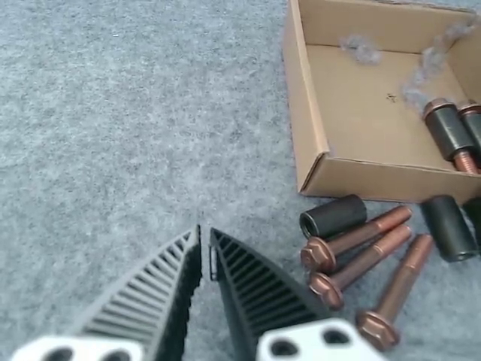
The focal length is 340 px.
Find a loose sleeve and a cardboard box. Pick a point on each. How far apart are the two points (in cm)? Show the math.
Loose sleeve: at (332, 215), depth ~ 16.6 cm
Cardboard box: at (304, 113), depth ~ 18.3 cm
Offset in the image plane ~ 5.4 cm
Depth offset = 18.3 - 16.6 = 1.7 cm
Straight-line distance = sqrt(offset in the image plane**2 + depth offset**2) = sqrt(5.4**2 + 1.7**2) = 5.7 cm
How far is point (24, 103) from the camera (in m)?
0.21
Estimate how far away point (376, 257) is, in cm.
16.2
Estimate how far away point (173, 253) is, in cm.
11.1
